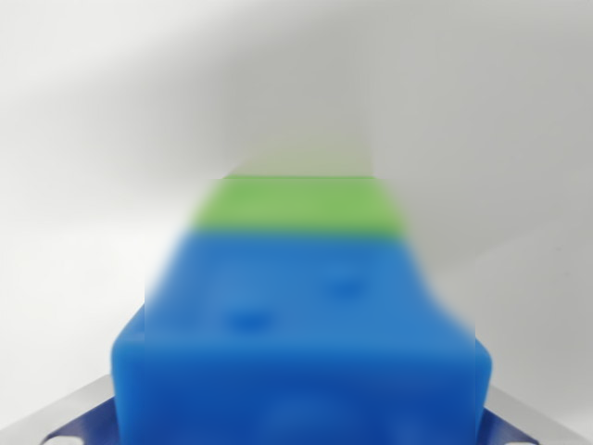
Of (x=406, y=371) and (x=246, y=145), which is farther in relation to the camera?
(x=246, y=145)

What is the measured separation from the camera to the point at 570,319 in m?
0.182

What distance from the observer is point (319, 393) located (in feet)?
0.226

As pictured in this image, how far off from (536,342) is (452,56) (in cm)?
11.4

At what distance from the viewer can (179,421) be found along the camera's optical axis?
0.071 m

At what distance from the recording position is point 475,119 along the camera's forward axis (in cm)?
16.0

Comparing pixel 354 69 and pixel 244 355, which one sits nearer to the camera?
pixel 244 355

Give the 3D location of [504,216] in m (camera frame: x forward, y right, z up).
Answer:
(0.170, 0.072, 0.003)

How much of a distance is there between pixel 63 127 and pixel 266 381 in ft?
0.437

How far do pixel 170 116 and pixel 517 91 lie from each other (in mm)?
117

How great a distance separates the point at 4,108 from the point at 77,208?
0.131 feet

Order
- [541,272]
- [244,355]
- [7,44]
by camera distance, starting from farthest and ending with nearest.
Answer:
[541,272], [7,44], [244,355]

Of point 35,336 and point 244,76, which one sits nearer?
point 244,76

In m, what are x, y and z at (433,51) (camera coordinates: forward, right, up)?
(0.154, 0.042, 0.056)

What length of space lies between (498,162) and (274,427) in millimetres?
129

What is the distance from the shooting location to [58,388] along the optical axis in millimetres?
192

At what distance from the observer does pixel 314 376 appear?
0.068 metres

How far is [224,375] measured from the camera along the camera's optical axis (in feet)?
0.222

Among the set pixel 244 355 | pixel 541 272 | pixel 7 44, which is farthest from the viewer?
pixel 541 272

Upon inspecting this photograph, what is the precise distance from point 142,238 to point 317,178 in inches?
2.69

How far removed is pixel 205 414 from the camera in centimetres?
7.0

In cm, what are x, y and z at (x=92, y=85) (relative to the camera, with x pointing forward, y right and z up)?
(15.7, -7.1, 4.6)

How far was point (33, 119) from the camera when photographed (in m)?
0.161
